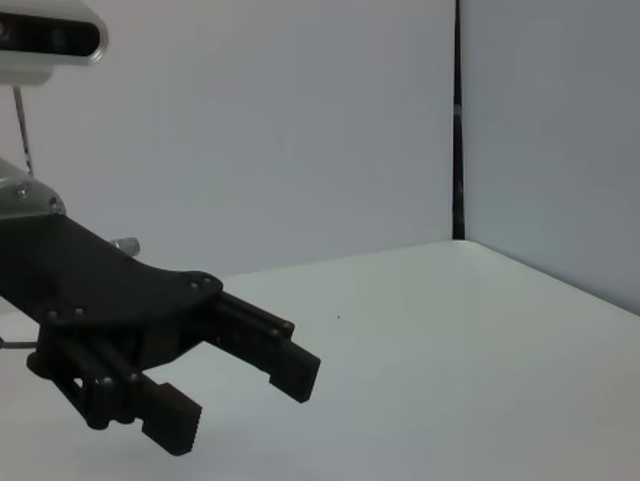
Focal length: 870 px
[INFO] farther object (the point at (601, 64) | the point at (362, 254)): The point at (362, 254)
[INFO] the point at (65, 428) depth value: 550 mm
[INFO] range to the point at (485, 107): 842 mm
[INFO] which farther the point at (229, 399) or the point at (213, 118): The point at (213, 118)
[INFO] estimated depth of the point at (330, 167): 838 mm
